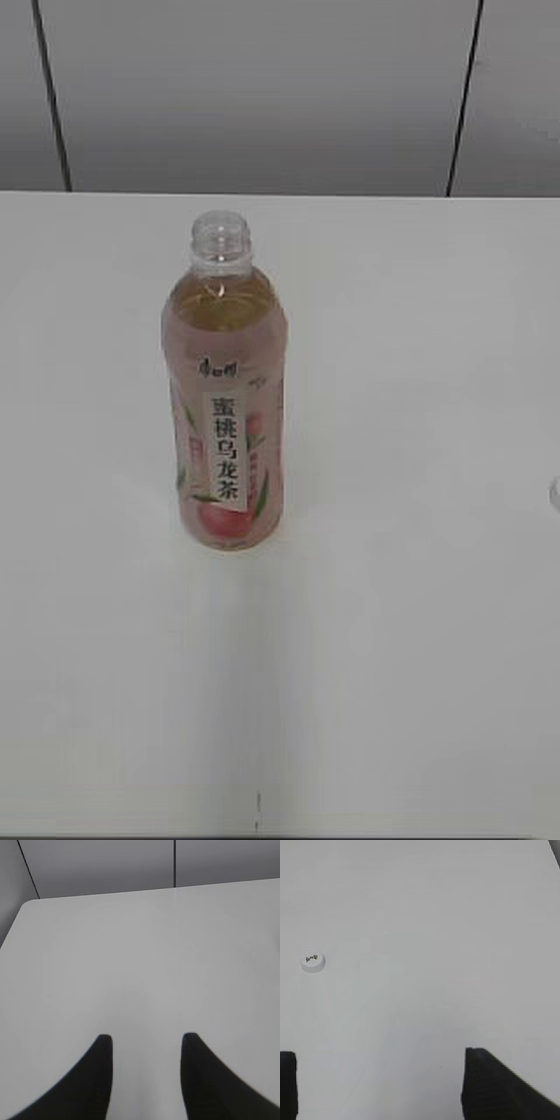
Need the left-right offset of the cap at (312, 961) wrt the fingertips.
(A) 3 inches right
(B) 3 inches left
B
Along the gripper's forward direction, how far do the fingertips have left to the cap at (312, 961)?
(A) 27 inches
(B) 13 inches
B
